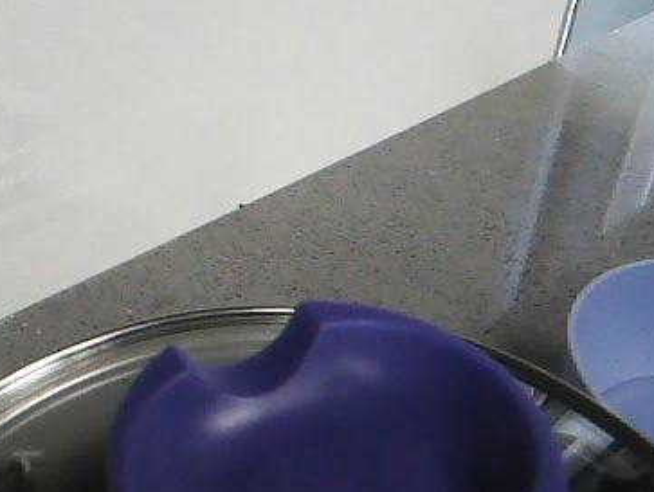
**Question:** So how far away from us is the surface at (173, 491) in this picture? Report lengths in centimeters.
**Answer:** Approximately 11.1 centimeters

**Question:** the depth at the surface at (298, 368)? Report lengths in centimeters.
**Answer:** Approximately 13.1 centimeters

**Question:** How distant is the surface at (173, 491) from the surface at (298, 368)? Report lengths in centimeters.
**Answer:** Approximately 2.8 centimeters

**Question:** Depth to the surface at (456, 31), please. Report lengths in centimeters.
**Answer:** Approximately 60.8 centimeters

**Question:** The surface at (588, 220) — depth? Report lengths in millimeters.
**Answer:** Approximately 538 millimeters

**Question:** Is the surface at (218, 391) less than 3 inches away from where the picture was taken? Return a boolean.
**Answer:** False

